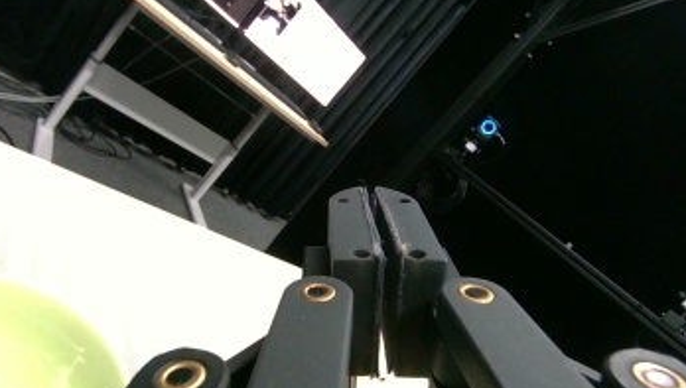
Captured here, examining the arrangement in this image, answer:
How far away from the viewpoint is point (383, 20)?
8.383 feet

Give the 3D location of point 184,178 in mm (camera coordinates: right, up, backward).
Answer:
(-926, 92, -2470)

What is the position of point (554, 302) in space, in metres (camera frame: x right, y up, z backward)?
(0.662, -0.340, -1.350)

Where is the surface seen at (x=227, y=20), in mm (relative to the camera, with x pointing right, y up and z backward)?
(-510, 766, -1873)

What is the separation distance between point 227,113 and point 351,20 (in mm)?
898

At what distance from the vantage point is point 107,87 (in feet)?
5.965

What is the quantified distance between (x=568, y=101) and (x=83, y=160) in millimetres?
1990

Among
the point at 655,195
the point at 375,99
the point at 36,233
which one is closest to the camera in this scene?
the point at 36,233

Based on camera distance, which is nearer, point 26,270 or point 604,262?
point 26,270

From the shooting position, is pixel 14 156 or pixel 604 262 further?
pixel 604 262

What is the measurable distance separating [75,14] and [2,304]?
2166 mm

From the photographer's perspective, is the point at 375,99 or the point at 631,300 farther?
the point at 375,99

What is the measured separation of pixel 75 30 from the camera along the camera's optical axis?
1918 millimetres

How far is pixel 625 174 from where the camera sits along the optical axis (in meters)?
1.381

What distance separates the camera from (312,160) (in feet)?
9.154

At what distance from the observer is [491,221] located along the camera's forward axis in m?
1.599

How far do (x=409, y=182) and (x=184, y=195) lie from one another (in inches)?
47.67

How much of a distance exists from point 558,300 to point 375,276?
146.3 centimetres

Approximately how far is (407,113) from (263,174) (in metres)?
1.255

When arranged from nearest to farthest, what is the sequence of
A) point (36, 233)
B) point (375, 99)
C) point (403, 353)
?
point (403, 353), point (36, 233), point (375, 99)

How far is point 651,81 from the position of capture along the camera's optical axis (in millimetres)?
1440

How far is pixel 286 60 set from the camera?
208.0 cm

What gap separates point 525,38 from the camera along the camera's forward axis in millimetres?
1720
